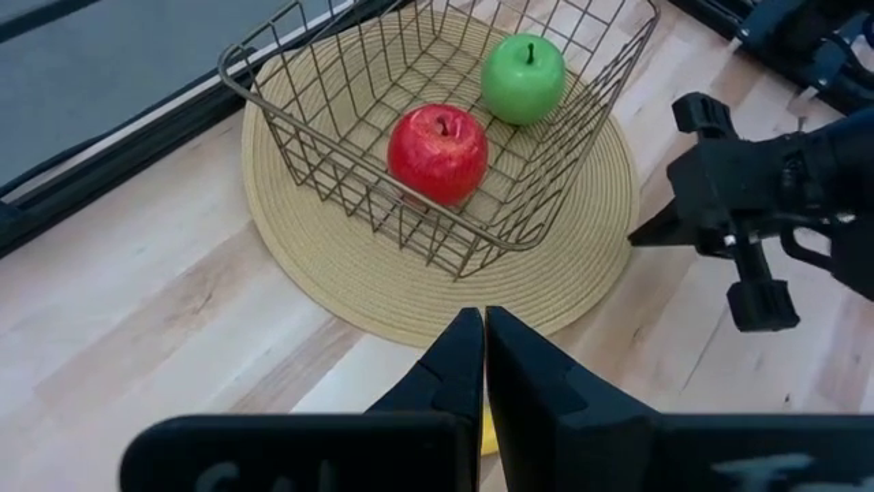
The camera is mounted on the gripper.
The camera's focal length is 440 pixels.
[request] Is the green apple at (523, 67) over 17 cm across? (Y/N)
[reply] N
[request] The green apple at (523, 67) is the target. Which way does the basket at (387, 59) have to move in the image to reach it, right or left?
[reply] right
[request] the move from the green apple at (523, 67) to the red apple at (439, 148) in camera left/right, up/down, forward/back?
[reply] 7.5 cm left, 8.7 cm down, 6.6 cm back
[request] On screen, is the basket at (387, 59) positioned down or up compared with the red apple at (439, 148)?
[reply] up
